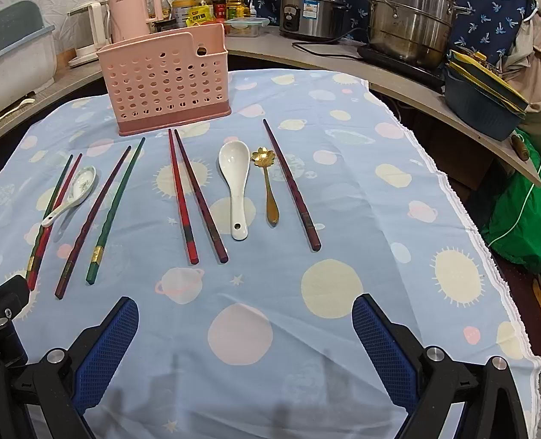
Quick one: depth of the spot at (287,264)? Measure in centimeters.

roughly 22.5 cm

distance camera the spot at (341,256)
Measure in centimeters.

roughly 23.1 cm

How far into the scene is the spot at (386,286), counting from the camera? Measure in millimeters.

roughly 208 mm

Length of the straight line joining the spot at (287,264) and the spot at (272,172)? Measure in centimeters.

roughly 12.5 cm

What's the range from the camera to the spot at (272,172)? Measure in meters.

roughly 0.308 m

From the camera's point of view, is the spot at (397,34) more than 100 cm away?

no

